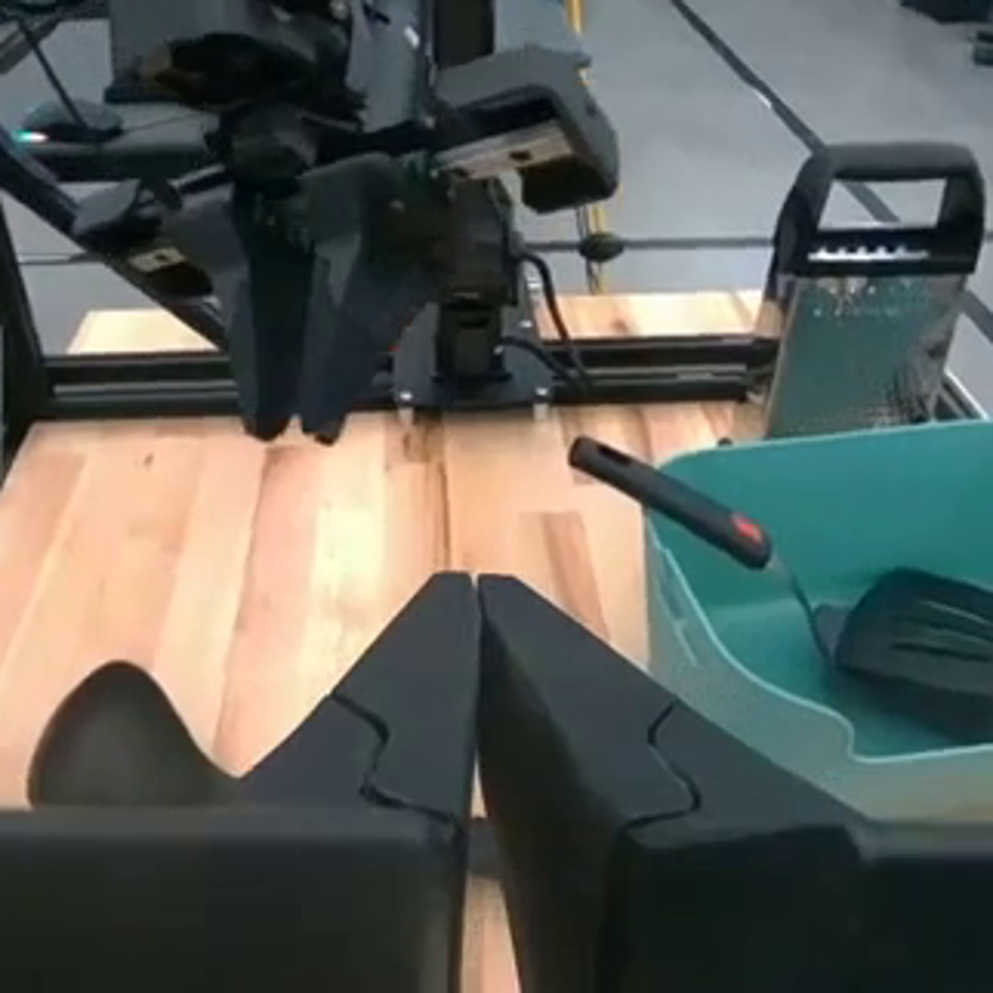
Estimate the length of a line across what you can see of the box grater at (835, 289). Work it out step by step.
Real size ≈ 11.7 cm
Opposite edges: (766, 289), (963, 289)
Size in the image = 963 - 766 = 197 px
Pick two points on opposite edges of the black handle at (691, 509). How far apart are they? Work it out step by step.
Real size ≈ 11.6 cm
Opposite edges: (573, 442), (769, 554)
Size in the image = √((769 - 573)² + (554 - 442)²) = 226 px
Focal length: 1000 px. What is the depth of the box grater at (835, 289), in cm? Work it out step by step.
Distance from the camera = focal length × real size / size in the image = 1000 × 11.7 / 197 = 59.4 cm
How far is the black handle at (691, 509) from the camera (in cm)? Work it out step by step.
Distance from the camera = focal length × real size / size in the image = 1000 × 11.6 / 226 = 51.3 cm
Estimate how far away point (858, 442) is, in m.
0.563
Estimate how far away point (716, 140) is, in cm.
377.2
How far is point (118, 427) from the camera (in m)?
0.817
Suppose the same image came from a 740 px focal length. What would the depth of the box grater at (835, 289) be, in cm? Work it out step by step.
Distance from the camera = focal length × real size / size in the image = 740 × 11.7 / 197 = 43.9 cm
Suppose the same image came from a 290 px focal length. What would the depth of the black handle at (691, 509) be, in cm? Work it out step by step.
Distance from the camera = focal length × real size / size in the image = 290 × 11.6 / 226 = 14.9 cm
